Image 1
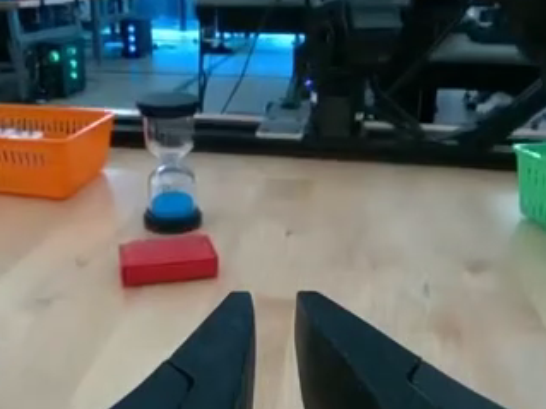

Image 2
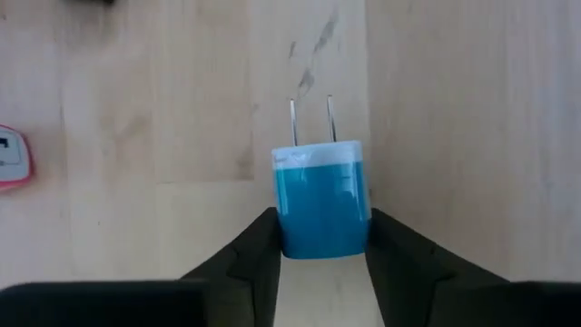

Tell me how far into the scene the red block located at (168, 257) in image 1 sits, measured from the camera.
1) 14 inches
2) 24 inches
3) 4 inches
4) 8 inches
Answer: 1
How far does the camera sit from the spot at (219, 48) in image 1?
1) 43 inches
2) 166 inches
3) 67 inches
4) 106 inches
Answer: 1
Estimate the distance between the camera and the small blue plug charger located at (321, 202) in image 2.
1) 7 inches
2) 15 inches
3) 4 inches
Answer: 3
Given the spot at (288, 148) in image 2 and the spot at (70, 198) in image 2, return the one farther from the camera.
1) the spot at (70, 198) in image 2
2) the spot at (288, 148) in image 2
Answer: 1
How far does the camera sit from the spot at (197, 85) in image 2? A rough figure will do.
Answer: 5 inches
